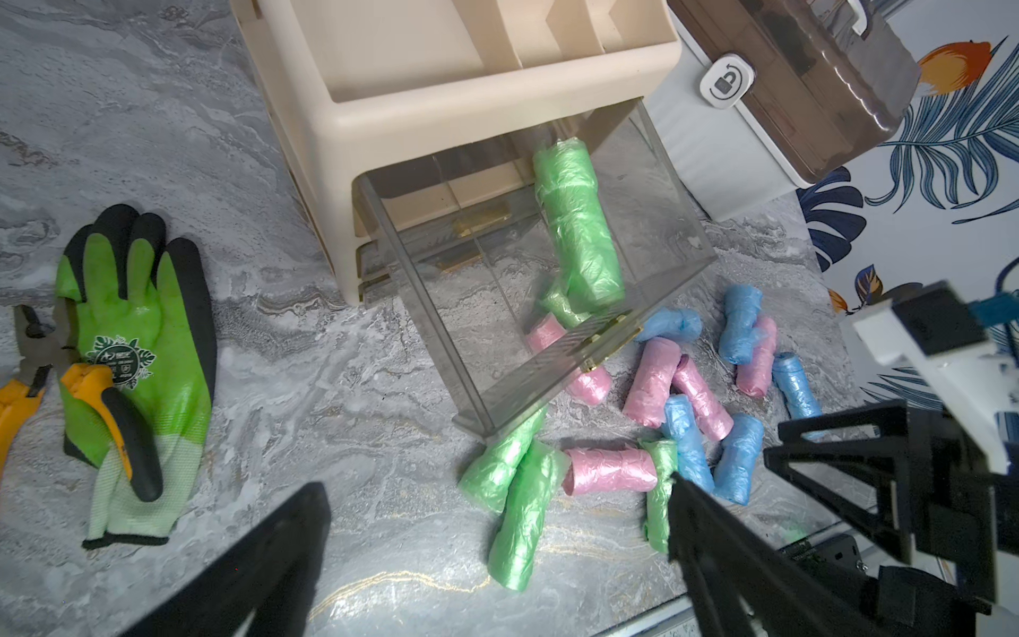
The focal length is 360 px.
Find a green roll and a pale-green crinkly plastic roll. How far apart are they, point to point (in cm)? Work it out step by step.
Green roll: at (546, 463), depth: about 34.1 cm
Pale-green crinkly plastic roll: at (564, 171), depth: about 22.8 cm
Offset across the image: about 22.3 cm
Depth offset = 34.1 - 22.8 = 11.3 cm
Straight-line distance = sqrt(offset across the image^2 + depth offset^2) = sqrt(22.3^2 + 11.3^2) = 25.0 cm
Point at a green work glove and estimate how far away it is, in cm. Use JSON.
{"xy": [136, 288], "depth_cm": 28.1}
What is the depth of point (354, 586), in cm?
30.3
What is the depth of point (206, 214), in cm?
32.6
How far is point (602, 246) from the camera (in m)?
0.228
